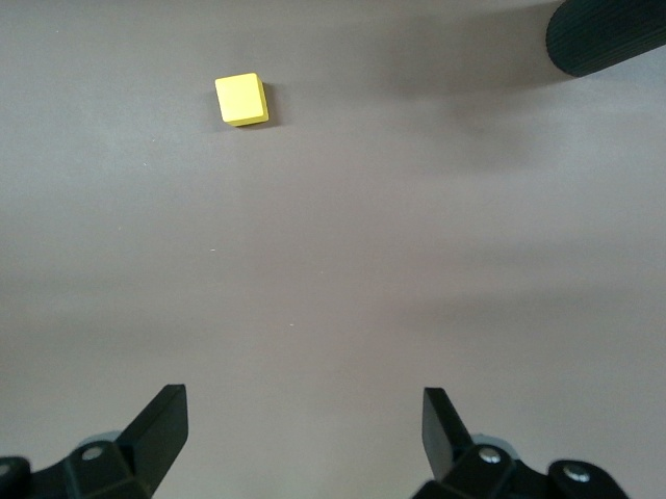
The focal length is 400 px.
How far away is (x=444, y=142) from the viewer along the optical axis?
1.733ft

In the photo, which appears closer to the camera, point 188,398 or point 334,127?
point 334,127

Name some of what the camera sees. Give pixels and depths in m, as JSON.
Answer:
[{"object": "block", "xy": [240, 101], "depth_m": 0.472}]

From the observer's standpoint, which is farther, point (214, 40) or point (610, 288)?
point (610, 288)

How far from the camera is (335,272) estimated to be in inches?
22.20

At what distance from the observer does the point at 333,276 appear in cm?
56.5

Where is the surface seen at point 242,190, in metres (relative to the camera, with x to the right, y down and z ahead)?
(-0.125, -0.081, 0.543)

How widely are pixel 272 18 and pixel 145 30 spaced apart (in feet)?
0.53

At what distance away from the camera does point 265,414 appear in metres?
0.61

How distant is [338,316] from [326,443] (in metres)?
0.21

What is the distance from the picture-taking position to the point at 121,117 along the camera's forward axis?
0.53 m

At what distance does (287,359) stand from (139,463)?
485 millimetres

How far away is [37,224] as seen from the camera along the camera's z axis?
554mm

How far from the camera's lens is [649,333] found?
0.58m

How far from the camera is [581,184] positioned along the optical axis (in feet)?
1.76

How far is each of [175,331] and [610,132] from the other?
0.66m

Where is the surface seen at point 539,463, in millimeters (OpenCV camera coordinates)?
(317, 331, 621)
